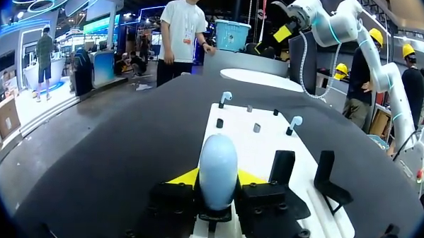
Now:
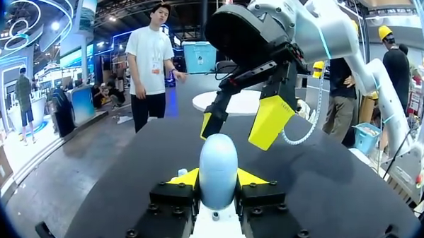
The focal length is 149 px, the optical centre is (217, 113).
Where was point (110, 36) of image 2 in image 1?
[137, 8]
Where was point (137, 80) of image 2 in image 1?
[168, 46]
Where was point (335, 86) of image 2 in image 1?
[352, 89]
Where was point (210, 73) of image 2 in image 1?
[239, 52]
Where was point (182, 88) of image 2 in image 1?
[210, 61]
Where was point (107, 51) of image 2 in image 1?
[133, 23]
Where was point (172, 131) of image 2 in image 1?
[206, 83]
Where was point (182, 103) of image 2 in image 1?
[208, 73]
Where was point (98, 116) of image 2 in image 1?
[117, 81]
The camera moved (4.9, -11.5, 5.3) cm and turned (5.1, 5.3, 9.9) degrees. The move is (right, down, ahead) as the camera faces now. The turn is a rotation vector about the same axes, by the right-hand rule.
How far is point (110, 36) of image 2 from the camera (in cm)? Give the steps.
In image 1: (137, 8)
Lens distortion: too large to triangulate
Estimated depth ≈ 437.7 cm
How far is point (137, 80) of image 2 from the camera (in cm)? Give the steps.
In image 1: (168, 46)
Lens distortion: too large to triangulate
Estimated depth ≈ 110.6 cm
